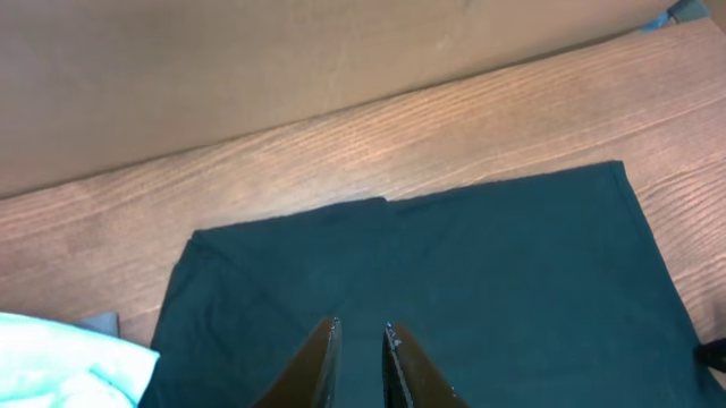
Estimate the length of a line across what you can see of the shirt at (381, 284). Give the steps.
Real size ≈ 62.3 cm
Edges: (169, 284), (673, 284)
Size in the image = 673 − 169 = 504 px
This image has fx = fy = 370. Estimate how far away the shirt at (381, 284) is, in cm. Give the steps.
Distance from the camera = focal length × real size / size in the image = 370 × 62.3 / 504 = 45.7 cm
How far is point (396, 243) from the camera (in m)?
0.44
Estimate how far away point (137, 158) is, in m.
0.41
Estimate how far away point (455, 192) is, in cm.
47.7
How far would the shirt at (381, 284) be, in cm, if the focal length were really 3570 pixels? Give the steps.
Distance from the camera = focal length × real size / size in the image = 3570 × 62.3 / 504 = 441.3 cm
